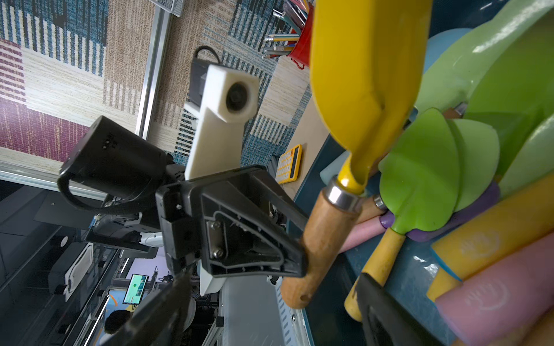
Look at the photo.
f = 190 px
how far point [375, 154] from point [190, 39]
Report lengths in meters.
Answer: 0.570
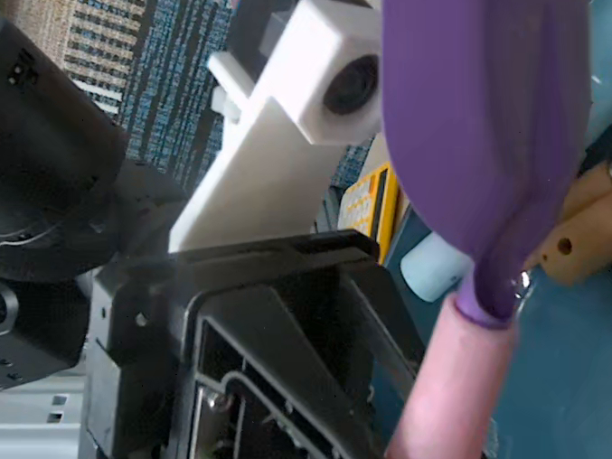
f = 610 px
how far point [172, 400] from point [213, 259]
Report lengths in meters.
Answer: 0.042
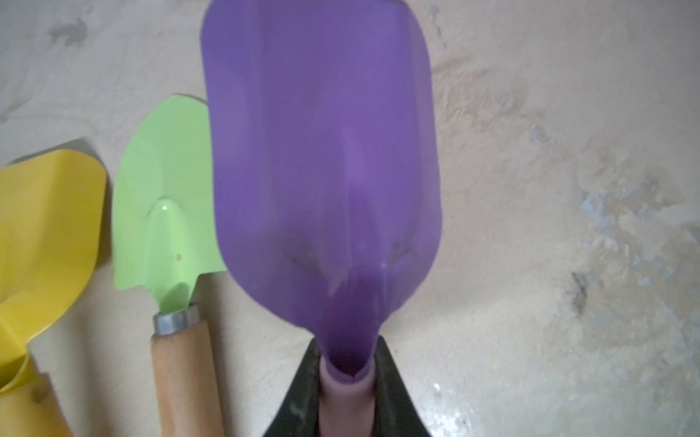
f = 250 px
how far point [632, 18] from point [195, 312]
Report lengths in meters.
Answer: 0.271
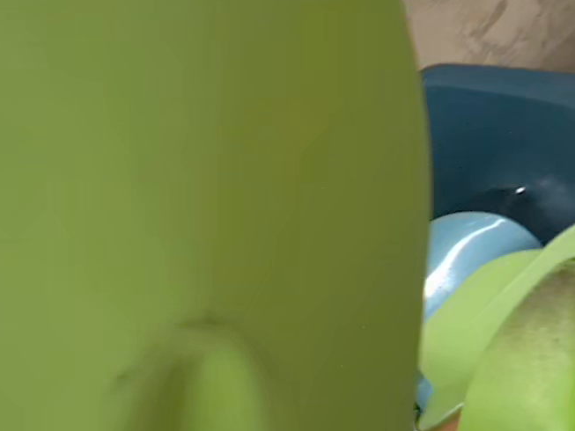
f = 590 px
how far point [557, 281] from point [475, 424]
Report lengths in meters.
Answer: 0.060
